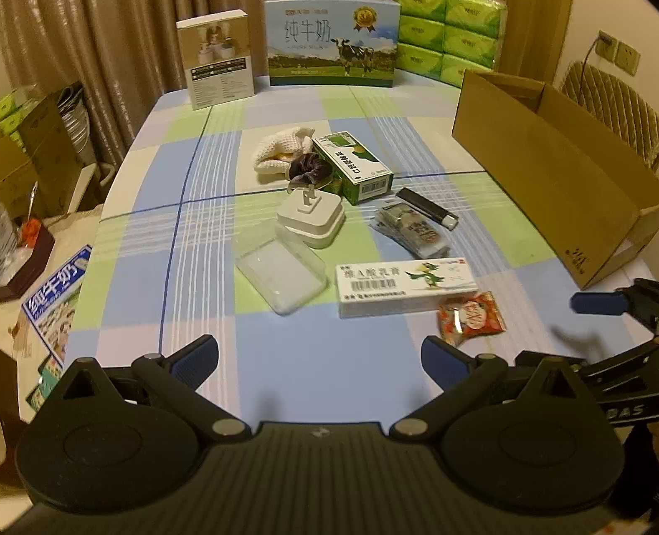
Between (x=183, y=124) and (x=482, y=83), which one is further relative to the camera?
(x=183, y=124)

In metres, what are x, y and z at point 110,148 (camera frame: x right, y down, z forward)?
(-1.137, -0.618, 1.250)

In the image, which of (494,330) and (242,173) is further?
(242,173)

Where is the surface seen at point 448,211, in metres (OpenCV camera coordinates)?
(0.141, -0.066, 0.346)

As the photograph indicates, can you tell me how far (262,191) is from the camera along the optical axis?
1.222ft

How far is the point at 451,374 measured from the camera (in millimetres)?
108

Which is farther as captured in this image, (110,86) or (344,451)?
(110,86)

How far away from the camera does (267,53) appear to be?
0.526 meters

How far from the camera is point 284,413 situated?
0.215m

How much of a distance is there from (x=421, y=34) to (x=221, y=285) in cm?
72.6

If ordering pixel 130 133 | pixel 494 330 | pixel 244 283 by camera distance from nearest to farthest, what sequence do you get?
pixel 494 330 → pixel 244 283 → pixel 130 133

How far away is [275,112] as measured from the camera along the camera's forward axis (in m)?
0.507

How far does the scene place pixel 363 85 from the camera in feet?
1.948

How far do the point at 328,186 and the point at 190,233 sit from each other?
6.52 inches

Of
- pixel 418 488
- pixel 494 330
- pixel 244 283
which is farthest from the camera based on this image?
pixel 244 283

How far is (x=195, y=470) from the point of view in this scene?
0.149 ft

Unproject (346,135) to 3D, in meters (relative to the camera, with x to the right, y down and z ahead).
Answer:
(0.024, -0.179, 0.400)

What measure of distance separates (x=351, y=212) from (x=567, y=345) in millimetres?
283

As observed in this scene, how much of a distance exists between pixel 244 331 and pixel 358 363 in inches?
3.94

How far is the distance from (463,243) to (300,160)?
0.695 ft

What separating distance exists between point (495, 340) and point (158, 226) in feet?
1.263

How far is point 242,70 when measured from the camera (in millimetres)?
501

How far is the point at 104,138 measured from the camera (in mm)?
1188
